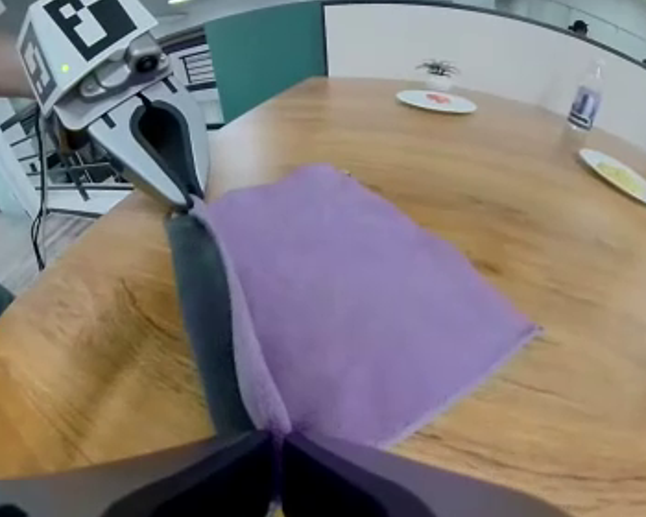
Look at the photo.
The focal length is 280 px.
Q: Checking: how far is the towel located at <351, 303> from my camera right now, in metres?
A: Close to 0.164 m.
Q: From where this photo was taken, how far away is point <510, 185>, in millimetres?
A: Depth: 283 mm.
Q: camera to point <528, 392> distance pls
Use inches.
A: Point <528, 392> sits about 4.9 in away.
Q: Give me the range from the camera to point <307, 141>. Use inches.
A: I'd say 14.6 in.
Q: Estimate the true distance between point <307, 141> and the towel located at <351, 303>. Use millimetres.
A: Roughly 281 mm in a straight line.
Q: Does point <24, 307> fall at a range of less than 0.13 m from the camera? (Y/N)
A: N
